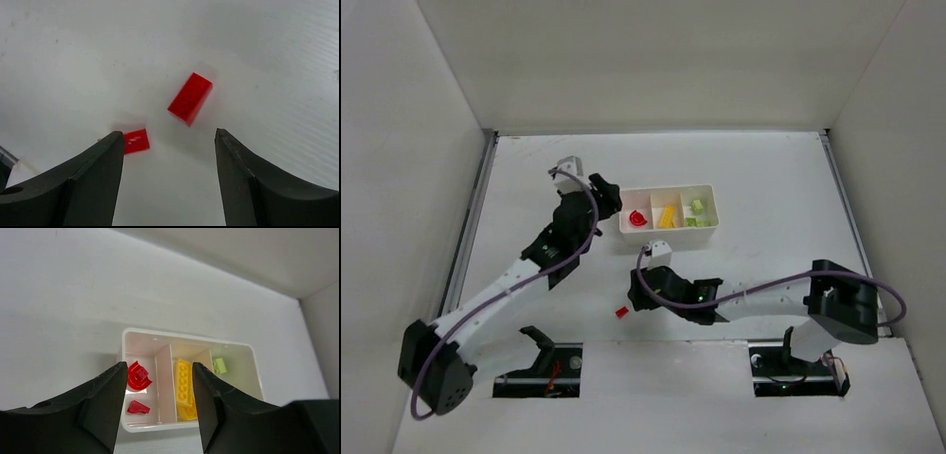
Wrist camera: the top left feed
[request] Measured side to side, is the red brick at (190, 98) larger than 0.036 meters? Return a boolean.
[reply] False
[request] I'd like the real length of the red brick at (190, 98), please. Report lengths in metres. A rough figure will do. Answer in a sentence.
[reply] I'd guess 0.03 meters.
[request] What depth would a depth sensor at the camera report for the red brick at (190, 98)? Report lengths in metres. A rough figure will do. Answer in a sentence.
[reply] The camera is 0.19 meters from the red brick at (190, 98).
